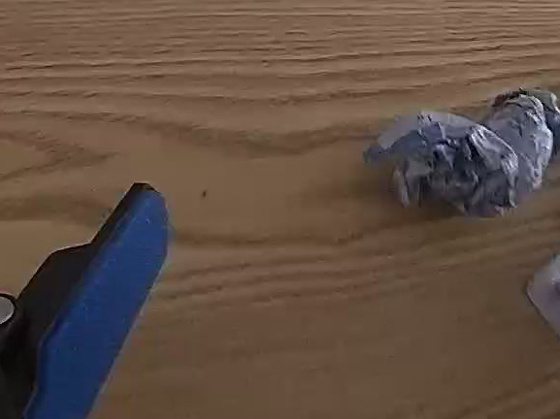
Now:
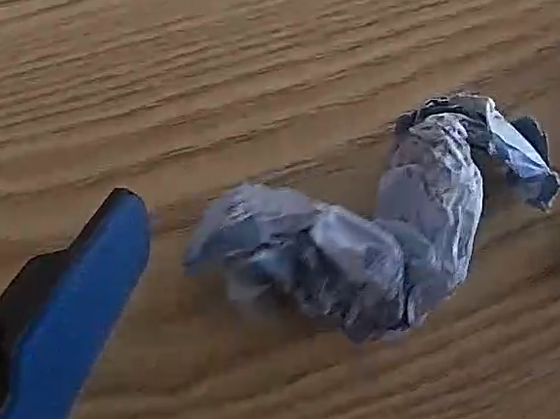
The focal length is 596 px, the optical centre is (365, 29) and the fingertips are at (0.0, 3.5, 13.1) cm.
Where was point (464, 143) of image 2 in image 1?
[541, 114]
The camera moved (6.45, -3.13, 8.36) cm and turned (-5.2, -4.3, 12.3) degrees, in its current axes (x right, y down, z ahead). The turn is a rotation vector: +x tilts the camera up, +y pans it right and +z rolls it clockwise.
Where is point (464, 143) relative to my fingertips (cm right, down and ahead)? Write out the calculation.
In image 1: (541, 114)
Lens distortion: small
Corrected for the turn = (541, 114) rotated by (5.2, 4.3, -12.3) degrees = (598, 16)
Shift in x = 598 - 464 = 134 px
Pixels from centre = 598 - 365 = 233 px
Depth = (focal length * move right - pixels from centre * move ahead) / shift = (596 * 6.45 - 233 * 8.36) / 134 = (3844.2 - 1947.88) / 134 = 1896.32 / 134 = 14.2 cm
Right of the camera = (x - centre x) * depth / focal length = (464 - 365) * 14.2 / 596 = 2.4 cm
Down from the camera = (y - centre y) * depth / focal length = (143 - 29) * 14.2 / 596 = 2.7 cm
Offset = (right, down, depth) - fingertips = (2.4, 2.7, 14.2) - (0.0, 3.5, 13.1) = (2.4, -0.8, 1.1) cm
Between the fingers? maybe
